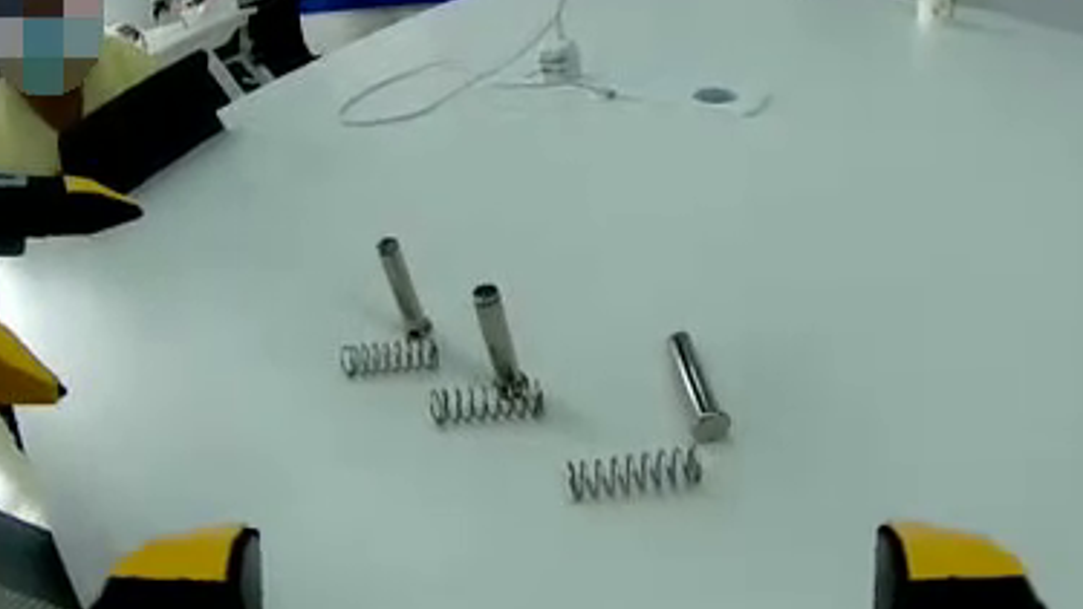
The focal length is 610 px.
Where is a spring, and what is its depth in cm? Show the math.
Pixel: (654, 471)
Edges: (566, 480), (699, 467)
Apparent span = √((699 - 566)² + (480 - 467)²) = 134 px
Actual span ≈ 5.3 cm
Depth = focal length × actual span / apparent span = 610 × 5.3 / 134 = 24.1 cm
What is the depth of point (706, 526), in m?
0.208
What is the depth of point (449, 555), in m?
0.210
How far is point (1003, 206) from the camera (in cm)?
34.6
